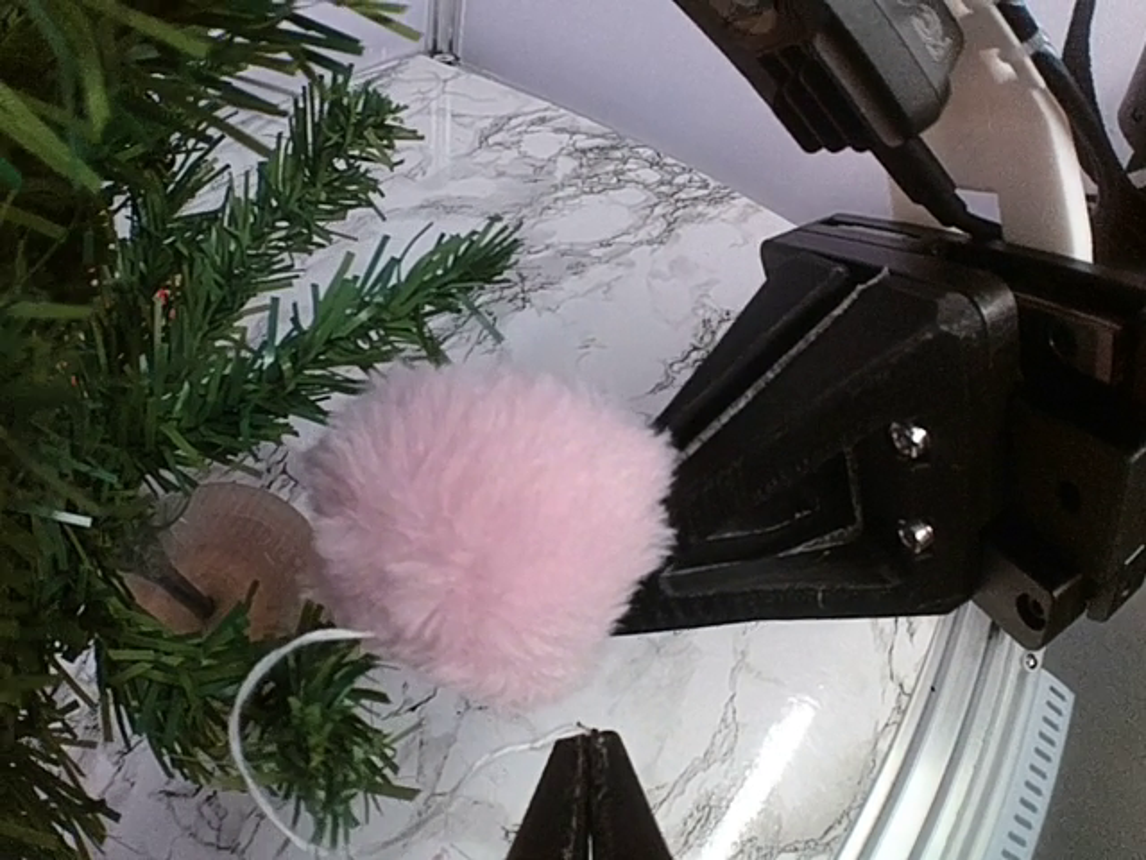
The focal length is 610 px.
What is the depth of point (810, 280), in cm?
10.5
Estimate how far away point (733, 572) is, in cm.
10.7
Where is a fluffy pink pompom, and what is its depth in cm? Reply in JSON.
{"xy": [491, 524], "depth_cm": 7.4}
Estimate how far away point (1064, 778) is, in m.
0.243
